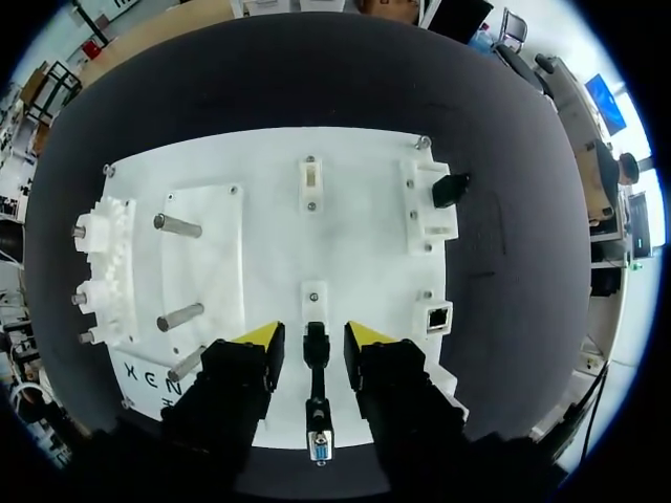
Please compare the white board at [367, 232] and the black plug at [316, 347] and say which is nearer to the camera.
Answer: The black plug, by the look of it.
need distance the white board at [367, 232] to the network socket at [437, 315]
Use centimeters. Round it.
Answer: The distance is about 7 centimetres.
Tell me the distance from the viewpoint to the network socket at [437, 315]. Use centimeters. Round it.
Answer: Around 12 centimetres.
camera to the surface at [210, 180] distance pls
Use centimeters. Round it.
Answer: Close to 14 centimetres.
